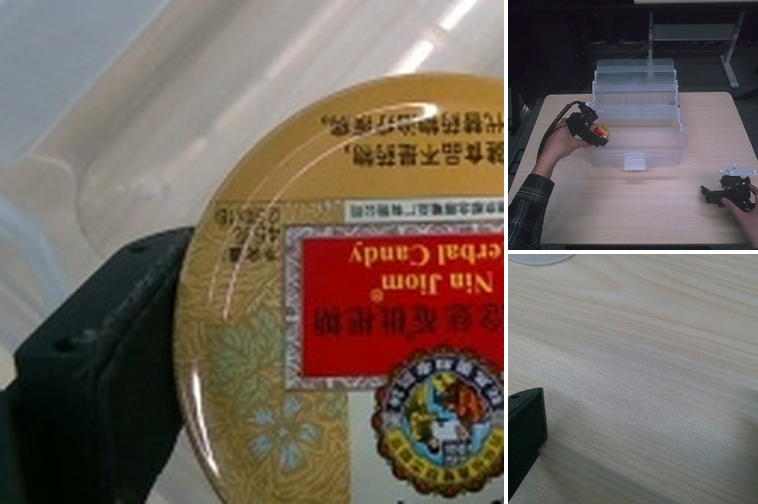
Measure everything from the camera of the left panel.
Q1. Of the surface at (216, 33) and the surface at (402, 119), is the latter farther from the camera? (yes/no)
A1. No.

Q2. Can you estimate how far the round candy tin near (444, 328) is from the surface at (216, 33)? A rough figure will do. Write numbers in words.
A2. Twenty centimetres.

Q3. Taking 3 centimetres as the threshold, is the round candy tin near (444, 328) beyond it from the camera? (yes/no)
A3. Yes.

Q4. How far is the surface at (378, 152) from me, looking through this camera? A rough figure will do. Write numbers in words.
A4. Eight centimetres.

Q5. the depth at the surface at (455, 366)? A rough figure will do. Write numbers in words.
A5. Seven centimetres.

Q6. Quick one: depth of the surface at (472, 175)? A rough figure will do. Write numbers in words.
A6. Seven centimetres.

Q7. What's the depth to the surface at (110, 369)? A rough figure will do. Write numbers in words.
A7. Seven centimetres.

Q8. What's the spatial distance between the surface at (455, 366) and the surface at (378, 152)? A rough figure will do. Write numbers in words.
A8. Three centimetres.

